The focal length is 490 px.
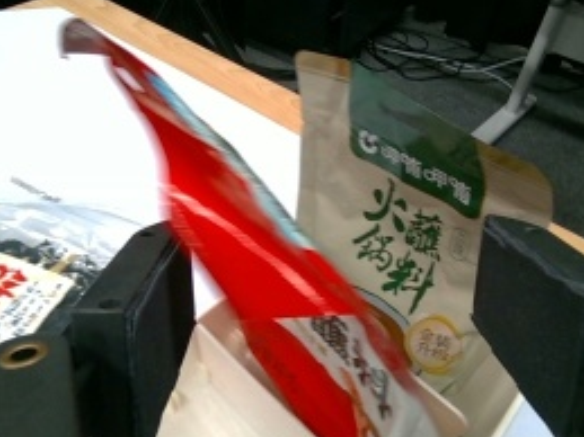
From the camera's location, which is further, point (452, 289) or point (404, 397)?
point (452, 289)

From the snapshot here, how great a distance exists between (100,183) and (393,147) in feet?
0.89

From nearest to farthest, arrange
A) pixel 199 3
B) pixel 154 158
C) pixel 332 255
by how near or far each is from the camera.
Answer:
pixel 332 255
pixel 154 158
pixel 199 3

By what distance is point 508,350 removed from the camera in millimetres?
89

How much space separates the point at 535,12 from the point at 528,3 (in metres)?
0.04

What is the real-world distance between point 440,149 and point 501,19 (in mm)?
2042

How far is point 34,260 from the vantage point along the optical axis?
319 millimetres

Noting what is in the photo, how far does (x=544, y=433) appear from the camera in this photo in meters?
0.28

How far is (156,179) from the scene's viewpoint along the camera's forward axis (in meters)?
0.40

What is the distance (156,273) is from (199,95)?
0.44 meters

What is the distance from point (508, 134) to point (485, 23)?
0.60 m

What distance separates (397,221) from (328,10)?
1.53 metres

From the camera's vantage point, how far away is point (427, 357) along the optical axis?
23.7cm

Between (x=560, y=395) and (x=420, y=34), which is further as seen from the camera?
(x=420, y=34)

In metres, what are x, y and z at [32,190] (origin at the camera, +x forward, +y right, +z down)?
(0.382, -0.203, -0.022)

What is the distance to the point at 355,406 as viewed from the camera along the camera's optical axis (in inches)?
7.88

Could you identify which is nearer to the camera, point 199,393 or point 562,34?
point 199,393

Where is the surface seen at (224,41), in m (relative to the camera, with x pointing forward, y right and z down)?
(1.629, -0.225, -0.590)

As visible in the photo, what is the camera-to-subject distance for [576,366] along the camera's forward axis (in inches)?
2.76

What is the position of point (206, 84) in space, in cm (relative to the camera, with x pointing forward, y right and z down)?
(50.3, -8.8, -13.8)

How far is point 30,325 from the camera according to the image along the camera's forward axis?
0.28m

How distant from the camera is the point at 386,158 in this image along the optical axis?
0.22 m

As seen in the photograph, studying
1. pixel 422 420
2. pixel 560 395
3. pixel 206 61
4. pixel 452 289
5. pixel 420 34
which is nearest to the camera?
pixel 560 395
